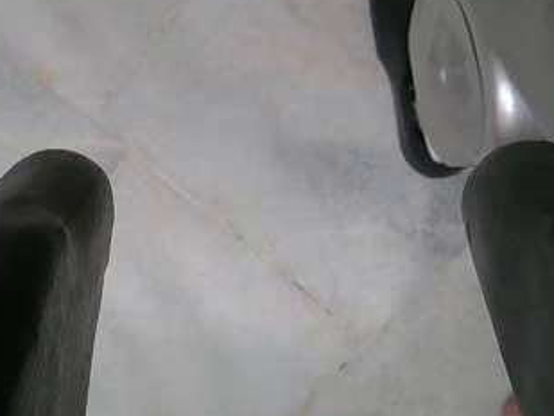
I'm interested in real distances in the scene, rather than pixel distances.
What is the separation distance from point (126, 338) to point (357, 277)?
212 millimetres

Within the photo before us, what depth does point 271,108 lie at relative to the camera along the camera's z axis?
58.8 centimetres

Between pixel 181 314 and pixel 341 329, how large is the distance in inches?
5.45

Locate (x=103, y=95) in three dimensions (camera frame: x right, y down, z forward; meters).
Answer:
(-0.143, -0.092, 0.591)

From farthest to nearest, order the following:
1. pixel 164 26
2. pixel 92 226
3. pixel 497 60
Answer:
pixel 164 26
pixel 497 60
pixel 92 226

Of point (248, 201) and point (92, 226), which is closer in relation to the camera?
point (92, 226)

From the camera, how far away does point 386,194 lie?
60.6 centimetres

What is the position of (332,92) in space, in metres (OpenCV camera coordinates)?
(0.044, -0.092, 0.582)

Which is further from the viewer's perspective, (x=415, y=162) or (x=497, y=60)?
(x=415, y=162)

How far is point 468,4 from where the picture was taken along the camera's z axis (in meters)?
0.218

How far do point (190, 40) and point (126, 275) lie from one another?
0.212m

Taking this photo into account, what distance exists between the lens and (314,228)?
618mm

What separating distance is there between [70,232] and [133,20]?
0.522m

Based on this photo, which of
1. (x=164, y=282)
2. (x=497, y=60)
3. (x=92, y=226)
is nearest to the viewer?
(x=92, y=226)

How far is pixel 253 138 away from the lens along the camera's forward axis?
59.7 cm

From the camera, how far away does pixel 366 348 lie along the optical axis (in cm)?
64.6

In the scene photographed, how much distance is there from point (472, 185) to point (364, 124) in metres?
0.492

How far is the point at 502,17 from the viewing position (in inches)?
7.50

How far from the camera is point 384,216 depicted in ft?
2.005

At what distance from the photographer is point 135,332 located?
25.80 inches

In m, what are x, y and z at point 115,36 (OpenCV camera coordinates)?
(-0.130, -0.137, 0.575)

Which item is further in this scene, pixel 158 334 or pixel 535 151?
pixel 158 334

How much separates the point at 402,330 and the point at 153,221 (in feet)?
0.757
